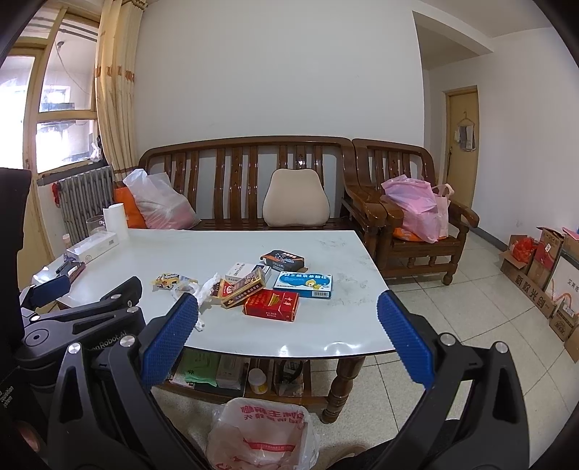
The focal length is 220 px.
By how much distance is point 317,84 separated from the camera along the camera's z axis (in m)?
1.340

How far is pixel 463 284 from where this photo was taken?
116.5 cm

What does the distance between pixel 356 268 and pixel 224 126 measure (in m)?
1.419

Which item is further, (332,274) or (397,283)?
(397,283)

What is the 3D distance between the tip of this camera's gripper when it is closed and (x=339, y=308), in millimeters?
286

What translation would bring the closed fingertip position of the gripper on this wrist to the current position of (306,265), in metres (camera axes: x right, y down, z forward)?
(0.039, 0.042, 0.400)

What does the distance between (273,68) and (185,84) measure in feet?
2.269

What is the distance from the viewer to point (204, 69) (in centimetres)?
125.6

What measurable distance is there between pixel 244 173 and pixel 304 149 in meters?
0.458

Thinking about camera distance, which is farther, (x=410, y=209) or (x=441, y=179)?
(x=441, y=179)

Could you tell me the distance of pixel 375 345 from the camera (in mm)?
294

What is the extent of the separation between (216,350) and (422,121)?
196.8 cm

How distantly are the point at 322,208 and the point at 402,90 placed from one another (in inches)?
47.03

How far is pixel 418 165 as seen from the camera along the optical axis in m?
1.499

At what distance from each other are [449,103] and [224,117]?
3.245 metres

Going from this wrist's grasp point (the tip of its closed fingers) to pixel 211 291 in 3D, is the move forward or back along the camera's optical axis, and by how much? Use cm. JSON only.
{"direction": "forward", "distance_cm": 23.9}

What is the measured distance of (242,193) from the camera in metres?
1.522

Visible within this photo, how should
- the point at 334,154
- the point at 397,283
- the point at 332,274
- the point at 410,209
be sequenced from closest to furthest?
the point at 332,274 < the point at 410,209 < the point at 397,283 < the point at 334,154

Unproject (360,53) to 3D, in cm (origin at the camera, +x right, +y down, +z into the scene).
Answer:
(54.4, -137.4, 122.5)

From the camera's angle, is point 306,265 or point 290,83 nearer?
point 306,265

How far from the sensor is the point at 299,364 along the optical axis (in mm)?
521

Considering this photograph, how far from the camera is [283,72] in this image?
1.301 metres

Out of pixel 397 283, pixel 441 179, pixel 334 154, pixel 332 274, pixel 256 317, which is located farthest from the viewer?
pixel 441 179

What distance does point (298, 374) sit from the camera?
507mm

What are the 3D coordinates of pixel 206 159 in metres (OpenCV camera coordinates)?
(-0.617, -0.543, 1.509)

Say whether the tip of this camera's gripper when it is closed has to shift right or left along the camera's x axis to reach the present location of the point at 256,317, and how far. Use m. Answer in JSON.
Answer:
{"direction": "left", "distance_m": 0.059}

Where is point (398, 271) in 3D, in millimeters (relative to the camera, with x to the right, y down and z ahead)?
(619, 224, 1148)
